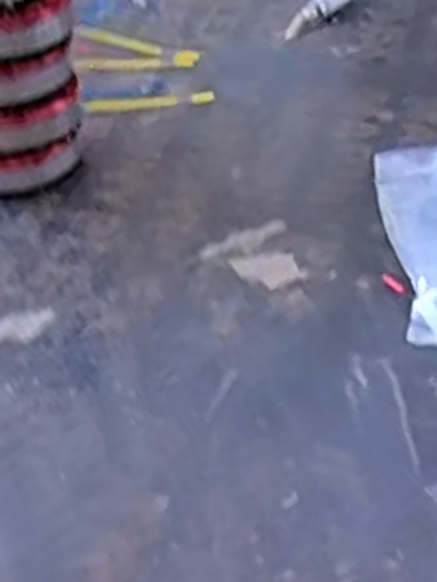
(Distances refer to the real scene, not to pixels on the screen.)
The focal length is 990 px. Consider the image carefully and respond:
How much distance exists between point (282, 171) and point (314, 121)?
63mm

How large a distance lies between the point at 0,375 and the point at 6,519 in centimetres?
9.3

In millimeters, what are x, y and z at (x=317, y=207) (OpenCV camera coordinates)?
(61, -52, 615)

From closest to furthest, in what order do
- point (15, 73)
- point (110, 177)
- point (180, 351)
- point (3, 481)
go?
point (3, 481)
point (180, 351)
point (15, 73)
point (110, 177)

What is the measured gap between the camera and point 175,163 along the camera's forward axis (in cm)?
66.3

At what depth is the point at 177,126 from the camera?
0.695m

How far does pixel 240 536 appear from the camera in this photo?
440mm

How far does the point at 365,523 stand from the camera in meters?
0.443

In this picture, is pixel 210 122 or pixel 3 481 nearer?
pixel 3 481

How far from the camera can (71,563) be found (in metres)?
0.435

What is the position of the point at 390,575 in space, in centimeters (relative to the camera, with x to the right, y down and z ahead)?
(7.2, 11.9, 42.1)

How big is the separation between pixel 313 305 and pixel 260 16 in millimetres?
346

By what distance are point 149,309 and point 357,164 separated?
0.600ft

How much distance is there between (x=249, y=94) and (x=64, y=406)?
31.3cm

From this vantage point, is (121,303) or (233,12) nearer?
(121,303)

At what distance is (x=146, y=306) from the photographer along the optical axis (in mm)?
556

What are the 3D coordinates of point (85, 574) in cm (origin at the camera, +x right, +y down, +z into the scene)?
(-5.6, 12.0, 43.2)

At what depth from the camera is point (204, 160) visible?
2.173 feet

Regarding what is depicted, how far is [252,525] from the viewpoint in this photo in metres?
0.445

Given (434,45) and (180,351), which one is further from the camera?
(434,45)

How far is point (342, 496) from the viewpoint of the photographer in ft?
1.492

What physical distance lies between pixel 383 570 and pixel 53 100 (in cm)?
35.3

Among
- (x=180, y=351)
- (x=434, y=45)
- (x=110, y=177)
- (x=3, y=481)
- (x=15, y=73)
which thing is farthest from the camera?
(x=434, y=45)
